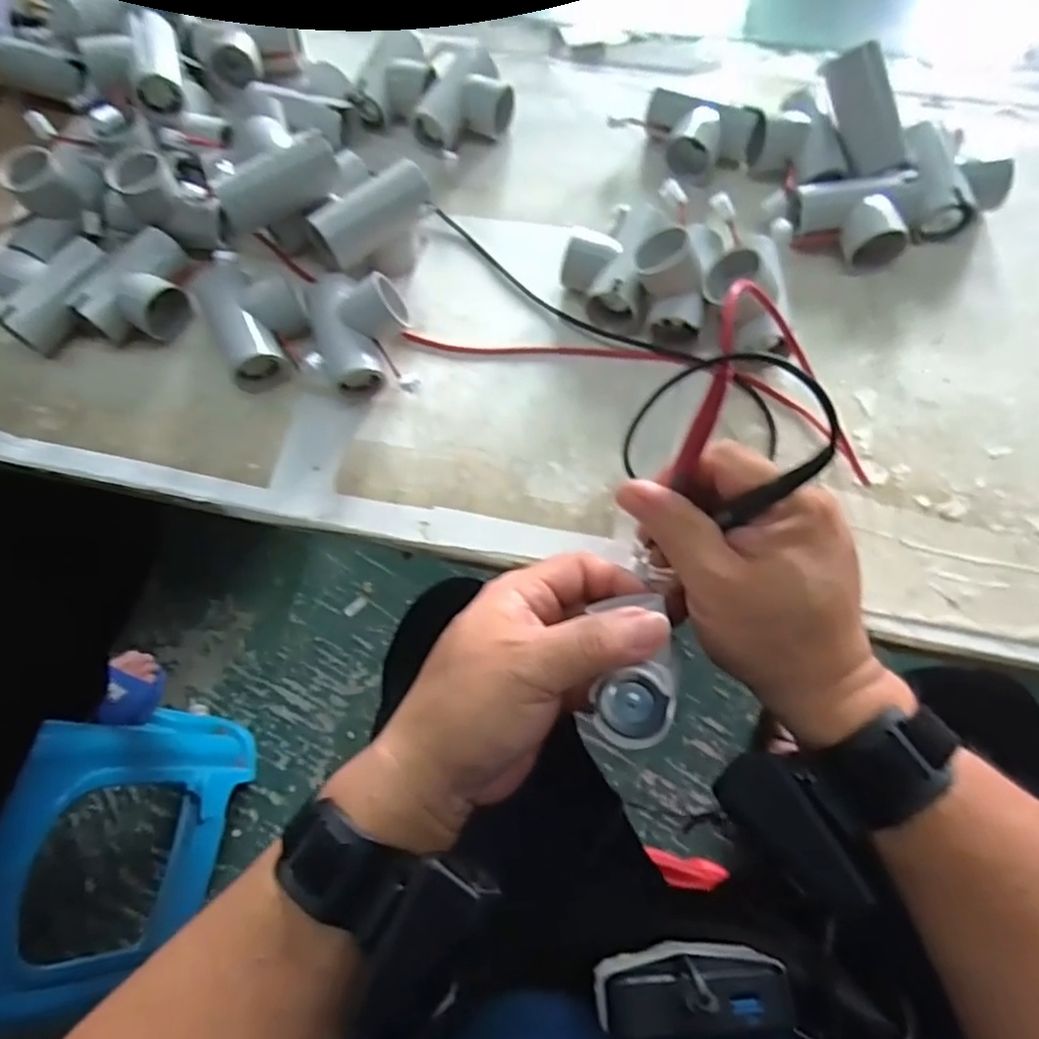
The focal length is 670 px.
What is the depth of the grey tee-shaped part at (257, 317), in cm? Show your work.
Opposite edges: (219, 251), (281, 374)
Actual size: about 8.6 cm
Size in the image = sqrt((281 - 219)^2 + (374 - 251)^2) = 138 px
Distance = focal length * actual size / size in the image = 670 * 8.6 / 138 = 41.8 cm
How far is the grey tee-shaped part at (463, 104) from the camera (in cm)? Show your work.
Opposite edges: (457, 53), (456, 149)
Actual size: about 6.9 cm
Size in the image = sqrt((457 - 456)^2 + (149 - 53)^2) = 96 px
Distance = focal length * actual size / size in the image = 670 * 6.9 / 96 = 48.2 cm
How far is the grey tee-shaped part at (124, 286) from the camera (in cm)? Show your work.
Opposite edges: (184, 250), (104, 337)
Actual size: about 7.5 cm
Size in the image = sqrt((184 - 104)^2 + (337 - 250)^2) = 118 px
Distance = focal length * actual size / size in the image = 670 * 7.5 / 118 = 42.6 cm
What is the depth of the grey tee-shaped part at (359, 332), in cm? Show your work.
Opposite edges: (371, 272), (371, 391)
Actual size: about 7.3 cm
Size in the image = 391 - 272 = 119 px
Distance = focal length * actual size / size in the image = 670 * 7.3 / 119 = 41.1 cm
